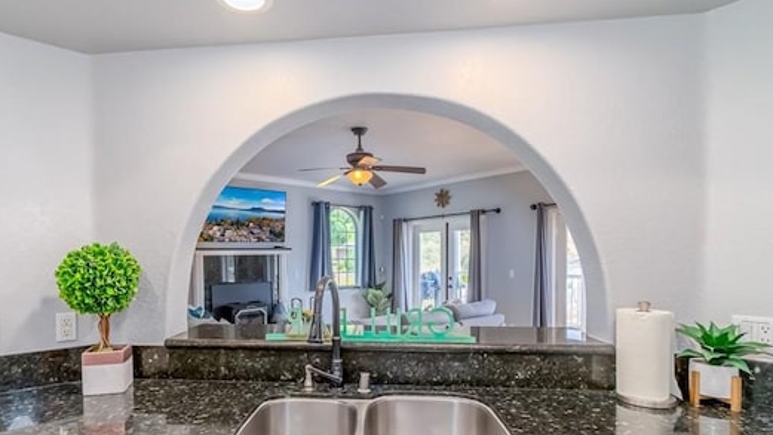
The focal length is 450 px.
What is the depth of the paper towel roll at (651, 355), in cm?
145.9
